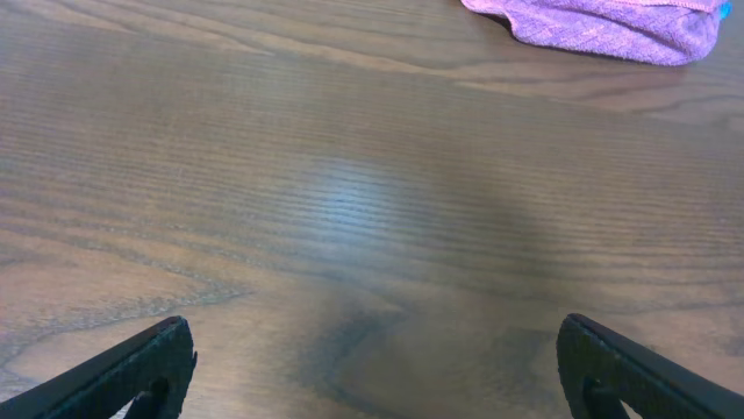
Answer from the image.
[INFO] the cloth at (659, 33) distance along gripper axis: 11 inches
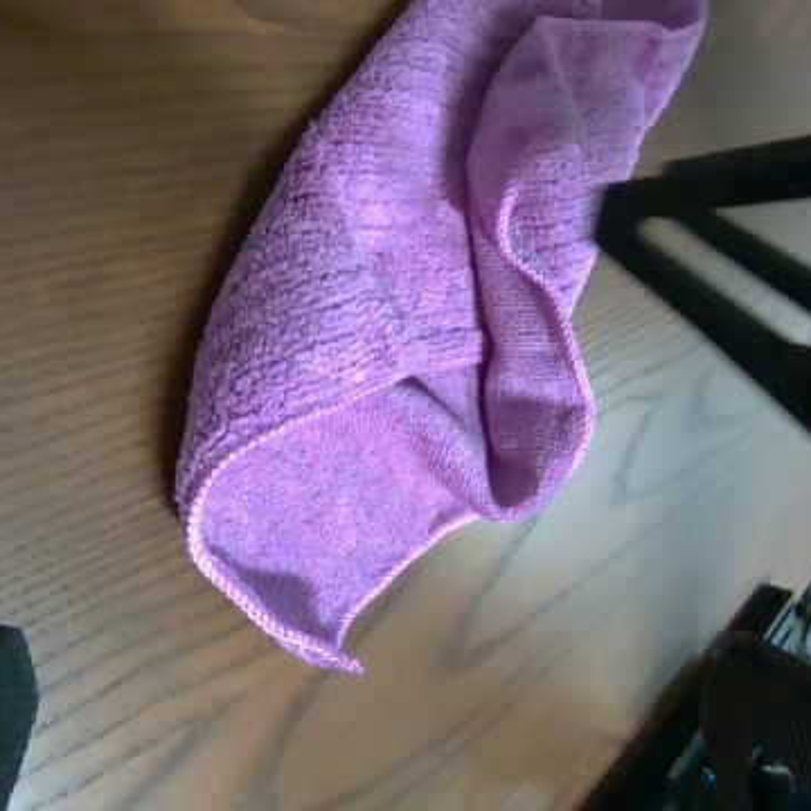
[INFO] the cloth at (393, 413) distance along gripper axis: 5 inches
